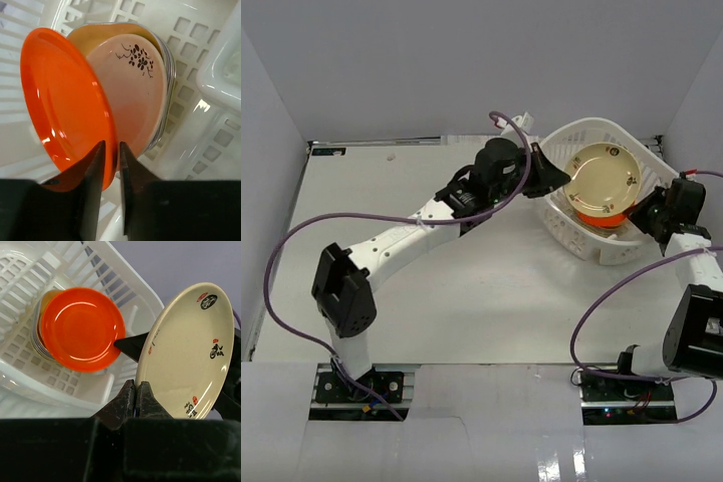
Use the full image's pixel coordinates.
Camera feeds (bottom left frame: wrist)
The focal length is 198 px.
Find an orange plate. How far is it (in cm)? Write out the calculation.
Location: (82, 329)
Endpoints: (52, 298), (114, 360)
Apparent size = √((114 − 52)² + (360 − 298)²) = 88 px
Actual size ≈ 15.7 cm
Depth = focal length × actual size / apparent size = 198 × 15.7 / 88 = 35.3 cm
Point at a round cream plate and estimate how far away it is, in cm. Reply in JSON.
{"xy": [190, 351], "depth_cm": 20.3}
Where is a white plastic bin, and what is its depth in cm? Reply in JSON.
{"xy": [19, 271], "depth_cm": 39.9}
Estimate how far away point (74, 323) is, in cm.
36.7
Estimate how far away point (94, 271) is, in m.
0.443
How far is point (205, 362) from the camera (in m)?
0.228
